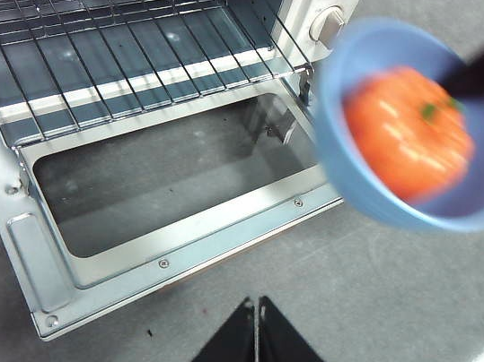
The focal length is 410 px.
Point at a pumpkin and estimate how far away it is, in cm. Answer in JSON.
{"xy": [408, 131], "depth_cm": 23.9}
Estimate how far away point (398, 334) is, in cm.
35.4
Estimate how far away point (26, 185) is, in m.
0.284
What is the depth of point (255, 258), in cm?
35.2
